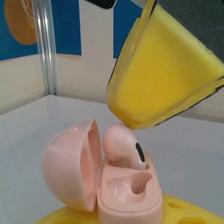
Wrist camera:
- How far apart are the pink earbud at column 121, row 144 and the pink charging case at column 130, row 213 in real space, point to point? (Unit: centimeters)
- That's roughly 2.5 centimeters.
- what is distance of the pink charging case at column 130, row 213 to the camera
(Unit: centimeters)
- About 6.1 centimeters.
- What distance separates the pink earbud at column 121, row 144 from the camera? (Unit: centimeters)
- 7.9 centimeters or so.
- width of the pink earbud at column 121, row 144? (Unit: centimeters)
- About 1.2 centimeters across.
